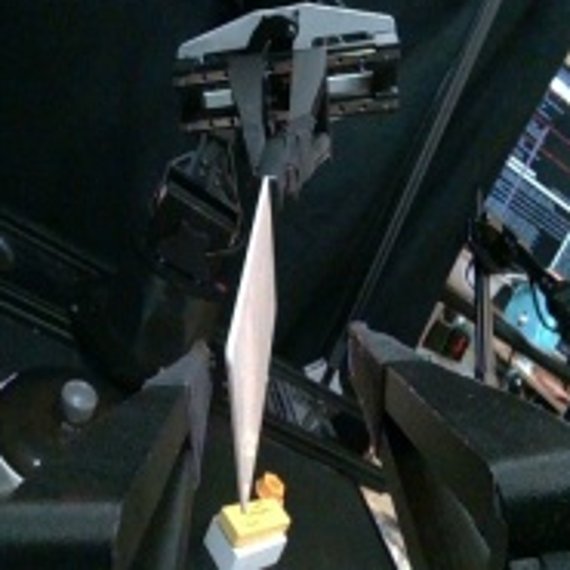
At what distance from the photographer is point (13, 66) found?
69.6 centimetres

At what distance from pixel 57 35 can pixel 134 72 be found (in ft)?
0.376

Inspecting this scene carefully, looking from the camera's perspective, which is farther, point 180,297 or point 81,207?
point 81,207

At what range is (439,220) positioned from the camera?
1010 millimetres

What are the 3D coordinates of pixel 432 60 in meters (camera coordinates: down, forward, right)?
(-0.309, 0.884, 0.270)

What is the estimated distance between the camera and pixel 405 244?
3.343 feet

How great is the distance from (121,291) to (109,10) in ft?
1.103

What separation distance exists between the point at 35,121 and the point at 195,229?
333 mm

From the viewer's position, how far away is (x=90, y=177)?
76.1 cm

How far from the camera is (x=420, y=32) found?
2.850ft

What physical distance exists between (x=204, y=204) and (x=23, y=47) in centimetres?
35.8

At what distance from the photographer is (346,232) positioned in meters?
0.949

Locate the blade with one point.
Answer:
[254, 346]

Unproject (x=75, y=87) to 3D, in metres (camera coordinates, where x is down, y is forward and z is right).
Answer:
(-0.226, 0.723, -0.319)

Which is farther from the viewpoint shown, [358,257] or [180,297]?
[358,257]

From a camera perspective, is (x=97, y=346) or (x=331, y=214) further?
(x=331, y=214)

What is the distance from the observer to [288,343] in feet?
3.231

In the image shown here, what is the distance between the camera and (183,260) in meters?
0.585
